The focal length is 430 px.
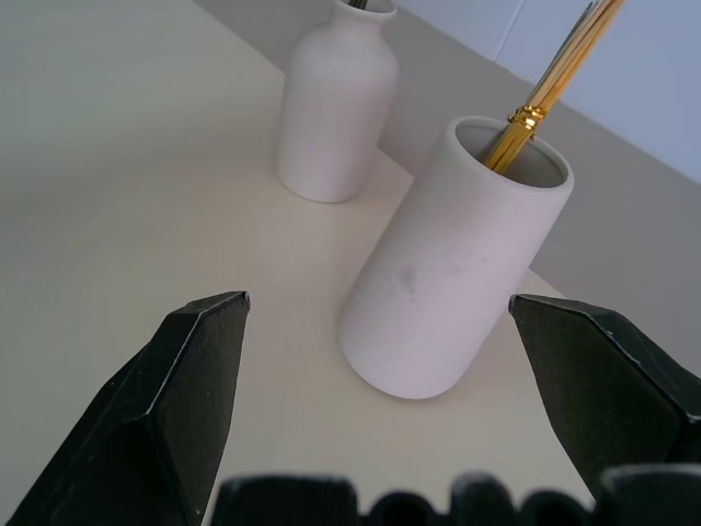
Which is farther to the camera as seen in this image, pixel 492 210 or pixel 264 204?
pixel 264 204

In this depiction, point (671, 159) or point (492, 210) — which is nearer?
point (492, 210)

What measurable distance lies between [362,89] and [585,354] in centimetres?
24.9

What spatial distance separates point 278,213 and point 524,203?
219 millimetres

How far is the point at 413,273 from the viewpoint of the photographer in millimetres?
192

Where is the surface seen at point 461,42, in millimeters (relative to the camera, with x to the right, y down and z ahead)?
(196, -370, 722)

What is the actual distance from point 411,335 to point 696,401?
153 mm

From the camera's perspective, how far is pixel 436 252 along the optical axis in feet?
0.595

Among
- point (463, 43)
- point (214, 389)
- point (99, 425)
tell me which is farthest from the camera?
point (463, 43)

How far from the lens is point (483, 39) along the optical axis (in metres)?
0.694

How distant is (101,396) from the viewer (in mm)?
61

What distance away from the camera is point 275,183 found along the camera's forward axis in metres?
0.367

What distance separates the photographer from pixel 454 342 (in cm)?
21.1

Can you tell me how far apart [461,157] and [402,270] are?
0.186ft

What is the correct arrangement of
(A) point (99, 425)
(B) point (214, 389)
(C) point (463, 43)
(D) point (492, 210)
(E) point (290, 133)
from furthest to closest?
(C) point (463, 43), (E) point (290, 133), (D) point (492, 210), (B) point (214, 389), (A) point (99, 425)

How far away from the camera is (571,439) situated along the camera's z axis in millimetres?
80

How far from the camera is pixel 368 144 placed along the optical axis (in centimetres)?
32.2

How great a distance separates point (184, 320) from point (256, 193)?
0.288 meters

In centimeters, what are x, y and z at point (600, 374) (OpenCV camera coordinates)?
(4.3, 1.9, 7.2)

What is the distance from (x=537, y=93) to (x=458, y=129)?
1.40 inches

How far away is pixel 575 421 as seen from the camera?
78mm

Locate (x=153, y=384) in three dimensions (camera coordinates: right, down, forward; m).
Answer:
(-0.028, 0.018, 0.062)

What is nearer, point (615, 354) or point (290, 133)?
point (615, 354)
